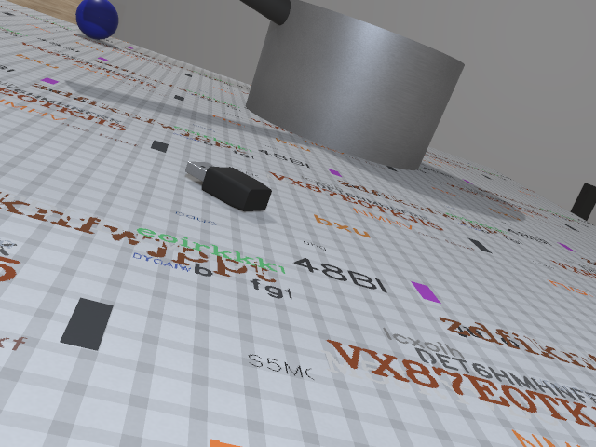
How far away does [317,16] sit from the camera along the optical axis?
45.4 centimetres

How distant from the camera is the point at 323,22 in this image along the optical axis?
17.80 inches

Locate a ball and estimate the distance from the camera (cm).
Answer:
(97, 19), 59.0 cm

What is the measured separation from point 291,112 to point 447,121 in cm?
326.3

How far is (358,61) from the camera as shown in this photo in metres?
0.450

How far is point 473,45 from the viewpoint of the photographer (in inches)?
136.39

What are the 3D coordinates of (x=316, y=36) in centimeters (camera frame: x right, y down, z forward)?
(1.4, -14.0, 45.6)

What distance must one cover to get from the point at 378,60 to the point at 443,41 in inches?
130.76

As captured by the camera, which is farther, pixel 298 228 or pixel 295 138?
pixel 295 138

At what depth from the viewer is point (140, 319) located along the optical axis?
129 mm

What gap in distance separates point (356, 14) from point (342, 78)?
351.9cm

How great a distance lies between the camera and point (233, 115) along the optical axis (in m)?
0.456

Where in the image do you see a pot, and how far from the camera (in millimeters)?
(349, 83), 455 millimeters

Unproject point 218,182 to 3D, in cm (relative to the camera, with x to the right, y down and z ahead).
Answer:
(-3.0, -1.6, 23.2)

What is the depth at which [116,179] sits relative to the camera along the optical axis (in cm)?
21.4

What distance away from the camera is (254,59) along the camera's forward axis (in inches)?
161.33

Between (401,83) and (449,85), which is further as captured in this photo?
(449,85)

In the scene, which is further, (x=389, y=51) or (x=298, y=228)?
(x=389, y=51)

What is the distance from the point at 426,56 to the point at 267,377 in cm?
38.1
